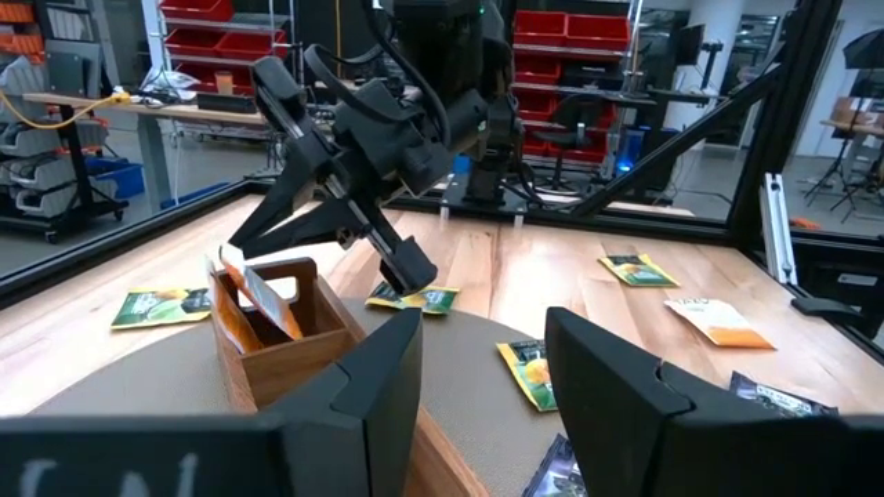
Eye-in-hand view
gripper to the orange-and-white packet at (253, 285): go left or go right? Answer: left
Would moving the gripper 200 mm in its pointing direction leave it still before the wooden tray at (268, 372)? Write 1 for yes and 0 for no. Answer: 0
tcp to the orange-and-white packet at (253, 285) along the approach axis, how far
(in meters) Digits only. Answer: 0.140
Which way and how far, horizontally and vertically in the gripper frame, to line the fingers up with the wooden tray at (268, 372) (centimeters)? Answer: left: 11.2, down: 9.6
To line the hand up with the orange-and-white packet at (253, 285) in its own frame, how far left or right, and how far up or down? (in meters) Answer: left: 0.122, down: 0.051
